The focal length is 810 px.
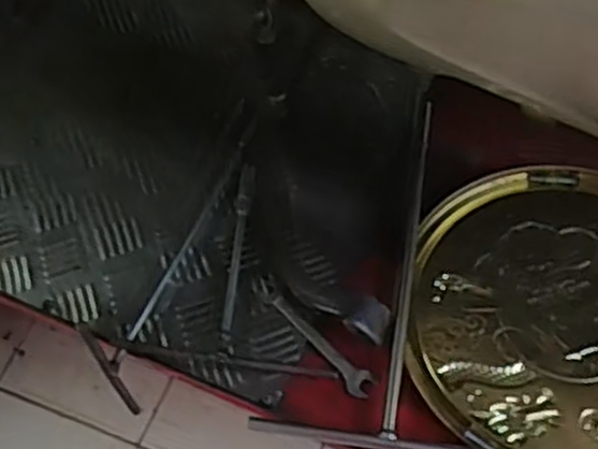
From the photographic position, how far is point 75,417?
956 millimetres

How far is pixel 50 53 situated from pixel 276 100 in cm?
32.3

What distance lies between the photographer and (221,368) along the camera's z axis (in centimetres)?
62.9

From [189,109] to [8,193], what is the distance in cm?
18.2

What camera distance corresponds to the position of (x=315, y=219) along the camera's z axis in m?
0.69

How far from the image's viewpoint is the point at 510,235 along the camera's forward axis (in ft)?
2.19

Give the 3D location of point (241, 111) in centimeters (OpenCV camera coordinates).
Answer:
(-5.2, -10.1, 72.1)

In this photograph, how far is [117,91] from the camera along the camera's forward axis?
78.7 cm

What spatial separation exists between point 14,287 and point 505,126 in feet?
1.48

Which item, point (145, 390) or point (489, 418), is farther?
point (145, 390)

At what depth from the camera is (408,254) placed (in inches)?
25.77

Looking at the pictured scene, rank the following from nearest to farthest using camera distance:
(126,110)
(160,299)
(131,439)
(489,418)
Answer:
(489,418), (160,299), (126,110), (131,439)

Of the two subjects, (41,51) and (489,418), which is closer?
(489,418)

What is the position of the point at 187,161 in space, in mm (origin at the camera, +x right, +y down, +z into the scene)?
(-100, -56, 723)

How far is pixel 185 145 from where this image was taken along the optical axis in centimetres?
73.4

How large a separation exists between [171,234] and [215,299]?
77 millimetres

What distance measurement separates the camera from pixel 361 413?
60.7 cm

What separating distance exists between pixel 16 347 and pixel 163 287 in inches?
16.97

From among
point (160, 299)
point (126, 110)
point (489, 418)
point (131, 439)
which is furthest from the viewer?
point (131, 439)

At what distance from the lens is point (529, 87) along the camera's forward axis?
42.7 cm

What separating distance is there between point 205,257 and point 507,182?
0.27 metres

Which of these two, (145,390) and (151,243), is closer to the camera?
(151,243)

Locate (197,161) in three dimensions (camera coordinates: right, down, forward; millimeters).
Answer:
(-91, -56, 719)
